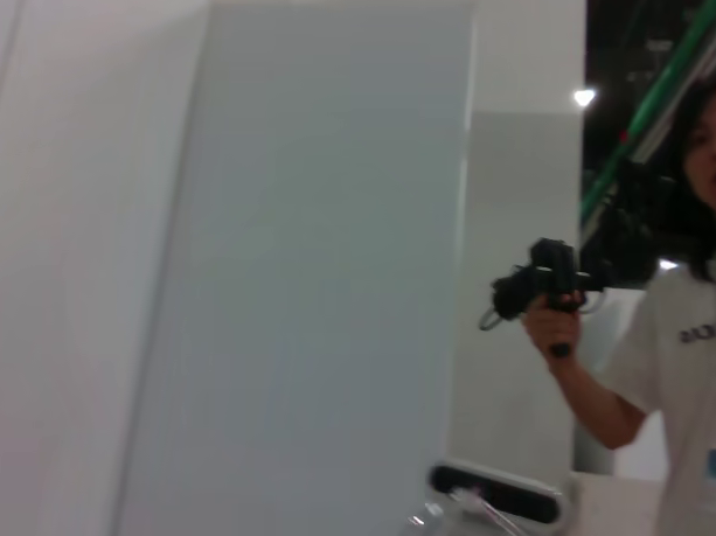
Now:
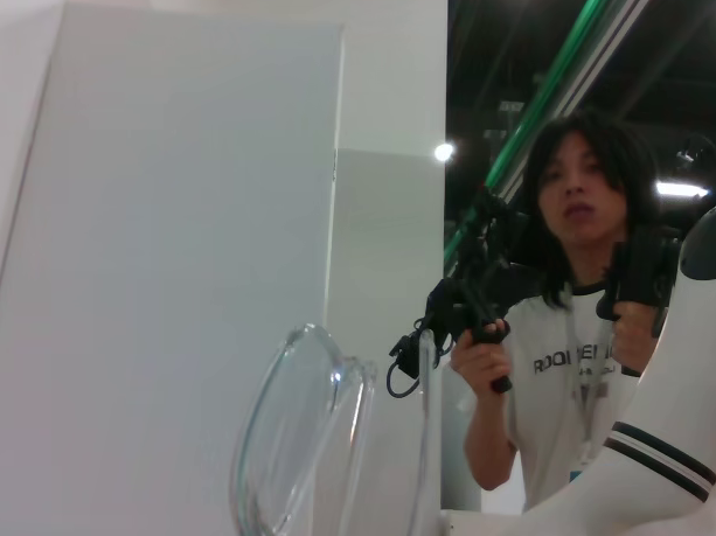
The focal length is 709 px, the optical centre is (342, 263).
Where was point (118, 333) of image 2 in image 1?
[268, 312]
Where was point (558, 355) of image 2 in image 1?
[705, 328]
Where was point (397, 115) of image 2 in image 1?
[531, 71]
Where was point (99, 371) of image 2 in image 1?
[253, 347]
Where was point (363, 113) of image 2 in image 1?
[495, 72]
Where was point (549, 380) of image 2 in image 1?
[694, 352]
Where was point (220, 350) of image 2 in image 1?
[359, 328]
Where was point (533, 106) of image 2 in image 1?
[682, 46]
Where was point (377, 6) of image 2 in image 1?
out of view
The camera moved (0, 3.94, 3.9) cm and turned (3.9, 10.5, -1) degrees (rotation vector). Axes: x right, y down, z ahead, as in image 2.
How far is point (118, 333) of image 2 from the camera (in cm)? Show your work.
Same point in image 1: (268, 312)
Lens distortion: small
Without the rotation = (268, 312) rotated by (-3.9, -10.5, 1) degrees = (130, 361)
Disparity in y = 361 - 333 = 28 px
Pixels from centre = 361 - 263 = 98 px
Depth = (focal length * move down - pixels from centre * move ahead) / disparity = (709 * 3.94 - 98 * 3.9) / 28 = (2793.46 - 382.2) / 28 = 2411.26 / 28 = 86.1 cm
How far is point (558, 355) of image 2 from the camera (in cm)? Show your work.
Same point in image 1: (705, 328)
Lens distortion: small
Without the rotation = (705, 328) rotated by (-3.9, -10.5, 1) degrees = (554, 376)
Disparity in y = 376 - 355 = 21 px
Pixels from centre = 376 - 263 = 113 px
Depth = (focal length * move down - pixels from centre * move ahead) / disparity = (709 * 3.94 - 113 * 3.9) / 21 = (2793.46 - 440.7) / 21 = 2352.76 / 21 = 112.0 cm
